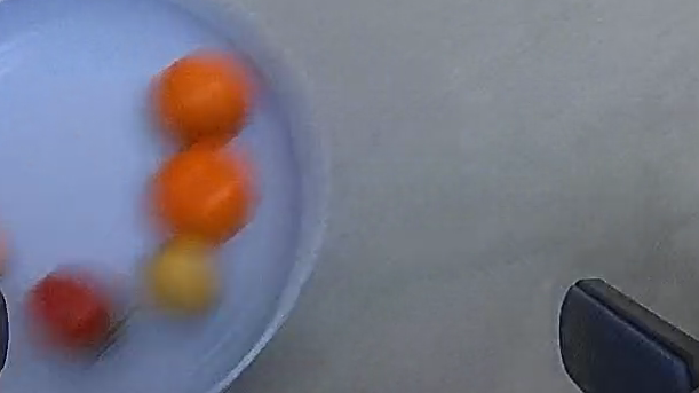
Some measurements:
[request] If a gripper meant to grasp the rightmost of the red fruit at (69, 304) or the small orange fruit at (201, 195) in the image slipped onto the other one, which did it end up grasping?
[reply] The red fruit
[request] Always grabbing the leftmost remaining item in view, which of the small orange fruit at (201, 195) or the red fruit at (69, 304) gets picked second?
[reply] The small orange fruit
